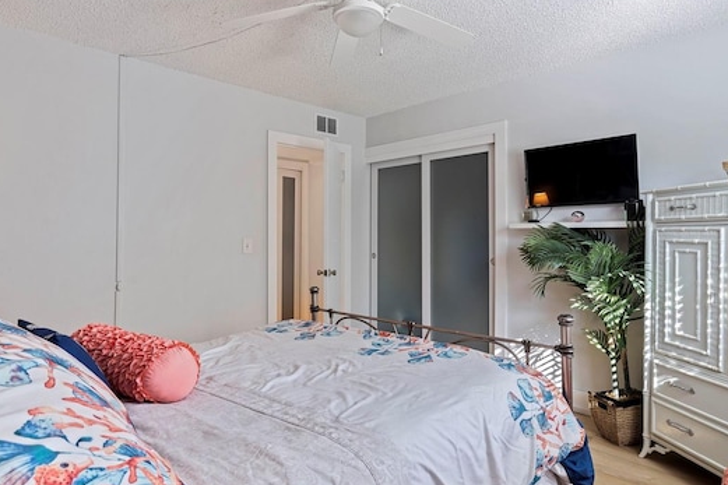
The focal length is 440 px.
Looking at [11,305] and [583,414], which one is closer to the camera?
[11,305]

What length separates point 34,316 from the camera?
105 inches

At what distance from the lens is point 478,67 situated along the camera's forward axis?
318cm

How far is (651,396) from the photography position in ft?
8.10

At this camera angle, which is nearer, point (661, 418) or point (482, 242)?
point (661, 418)

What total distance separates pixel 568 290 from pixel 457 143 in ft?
4.90

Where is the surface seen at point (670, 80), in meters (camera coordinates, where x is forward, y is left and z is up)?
(2.70, -1.89, 1.00)

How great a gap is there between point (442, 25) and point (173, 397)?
187 centimetres

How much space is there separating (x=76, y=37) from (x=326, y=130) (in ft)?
6.79

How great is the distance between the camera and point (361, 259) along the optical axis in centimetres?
453

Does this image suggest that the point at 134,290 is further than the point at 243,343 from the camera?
Yes

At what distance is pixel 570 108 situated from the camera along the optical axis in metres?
3.15

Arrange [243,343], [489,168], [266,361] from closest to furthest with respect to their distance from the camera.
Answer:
[266,361] < [243,343] < [489,168]

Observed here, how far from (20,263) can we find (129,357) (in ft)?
5.84

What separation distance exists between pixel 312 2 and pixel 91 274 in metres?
2.15

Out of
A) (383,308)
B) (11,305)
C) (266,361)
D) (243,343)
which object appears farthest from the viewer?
(383,308)

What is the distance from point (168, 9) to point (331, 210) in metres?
2.08

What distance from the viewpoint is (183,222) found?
330cm

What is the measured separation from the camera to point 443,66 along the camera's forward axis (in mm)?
3146

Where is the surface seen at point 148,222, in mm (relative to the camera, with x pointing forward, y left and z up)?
(3129, 1507, 139)

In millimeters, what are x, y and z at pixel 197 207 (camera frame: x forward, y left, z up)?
(3371, 1257, 267)

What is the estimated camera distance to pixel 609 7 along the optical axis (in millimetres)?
2289

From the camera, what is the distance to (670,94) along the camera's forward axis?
106 inches
